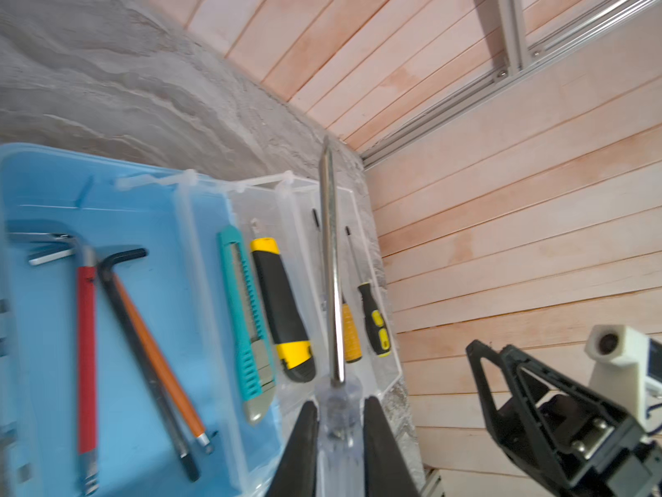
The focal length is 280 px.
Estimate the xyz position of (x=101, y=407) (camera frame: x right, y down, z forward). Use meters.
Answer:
(-0.179, 0.117, 0.220)

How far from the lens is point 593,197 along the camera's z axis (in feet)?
1.635

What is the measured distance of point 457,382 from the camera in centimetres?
60.1

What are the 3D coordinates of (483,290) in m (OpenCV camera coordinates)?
(0.332, 0.086, 0.593)

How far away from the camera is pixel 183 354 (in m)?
0.276

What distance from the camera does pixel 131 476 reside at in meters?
0.221

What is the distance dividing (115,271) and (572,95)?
77.7 centimetres

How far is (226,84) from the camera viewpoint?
433mm

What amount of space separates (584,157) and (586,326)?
29.3 centimetres

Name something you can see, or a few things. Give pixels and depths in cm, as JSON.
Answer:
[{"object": "long screwdriver", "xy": [331, 266], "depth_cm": 9.0}, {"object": "red-handled hex key", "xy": [87, 344], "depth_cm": 21.6}]

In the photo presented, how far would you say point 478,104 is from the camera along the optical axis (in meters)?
0.635

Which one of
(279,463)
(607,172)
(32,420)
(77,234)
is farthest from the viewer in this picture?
(607,172)

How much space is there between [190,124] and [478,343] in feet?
1.341

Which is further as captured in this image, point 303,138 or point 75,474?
point 303,138

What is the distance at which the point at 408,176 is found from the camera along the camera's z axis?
0.727 meters

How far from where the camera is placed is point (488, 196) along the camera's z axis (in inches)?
23.85

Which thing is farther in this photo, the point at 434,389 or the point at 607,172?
the point at 434,389

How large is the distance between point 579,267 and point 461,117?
15.28 inches
